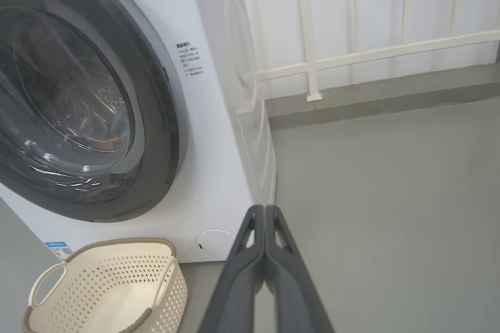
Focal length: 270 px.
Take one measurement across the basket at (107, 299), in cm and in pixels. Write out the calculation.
Physical span ≈ 30.5 cm
Opposite edges: (29, 299), (186, 299)
Span in the image = 186 - 29 = 157 px
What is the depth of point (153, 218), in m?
0.561
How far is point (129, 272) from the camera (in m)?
0.626
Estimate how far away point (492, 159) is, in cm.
71.7
